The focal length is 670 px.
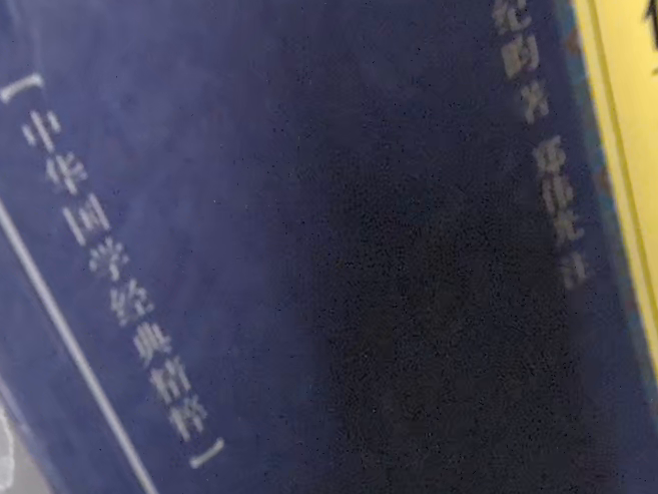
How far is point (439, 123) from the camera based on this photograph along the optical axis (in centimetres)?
9.1

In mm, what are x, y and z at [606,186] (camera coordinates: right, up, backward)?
(40, 8, -106)

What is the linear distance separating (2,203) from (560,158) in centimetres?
7.4

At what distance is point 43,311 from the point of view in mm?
67

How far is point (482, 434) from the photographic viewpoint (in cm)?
9.8

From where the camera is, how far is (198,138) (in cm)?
7.4

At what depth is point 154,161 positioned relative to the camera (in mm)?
72

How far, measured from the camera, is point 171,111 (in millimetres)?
73

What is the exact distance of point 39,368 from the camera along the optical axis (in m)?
0.07

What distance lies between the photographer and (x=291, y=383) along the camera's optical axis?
82 mm

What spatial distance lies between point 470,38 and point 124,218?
0.05 meters

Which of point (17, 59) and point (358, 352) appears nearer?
point (17, 59)

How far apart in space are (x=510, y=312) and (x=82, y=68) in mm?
65

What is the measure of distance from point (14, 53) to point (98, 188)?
0.58 inches

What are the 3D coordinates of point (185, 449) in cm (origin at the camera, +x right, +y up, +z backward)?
(-1.7, -2.2, -7.6)

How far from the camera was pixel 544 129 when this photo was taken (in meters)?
0.10

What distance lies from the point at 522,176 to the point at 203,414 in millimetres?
53

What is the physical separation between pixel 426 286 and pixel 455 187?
1.3 centimetres

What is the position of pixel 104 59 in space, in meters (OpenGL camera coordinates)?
(-0.023, 0.018, -0.069)
